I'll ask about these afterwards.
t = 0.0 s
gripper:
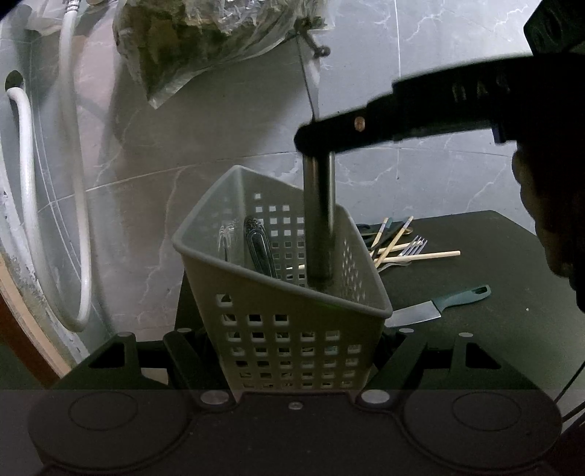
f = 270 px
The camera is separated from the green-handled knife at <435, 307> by 286 millimetres.
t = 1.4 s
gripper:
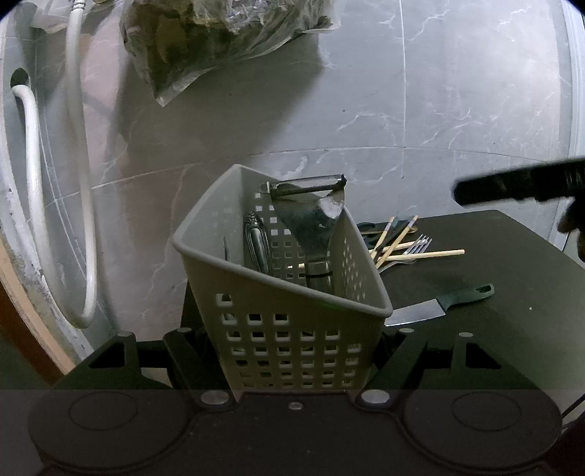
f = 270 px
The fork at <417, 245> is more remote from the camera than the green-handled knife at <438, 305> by 114 millimetres.
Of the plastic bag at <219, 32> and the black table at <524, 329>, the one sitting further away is the black table.
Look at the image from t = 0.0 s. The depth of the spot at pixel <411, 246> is 401 millimetres.
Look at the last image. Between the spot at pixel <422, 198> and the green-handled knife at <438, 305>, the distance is 269 millimetres.
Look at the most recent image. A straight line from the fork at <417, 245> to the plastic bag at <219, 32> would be 390 millimetres long.
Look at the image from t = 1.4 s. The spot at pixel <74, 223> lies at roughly 355 millimetres from the camera.
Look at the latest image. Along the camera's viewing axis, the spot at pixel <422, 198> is 485 millimetres out.
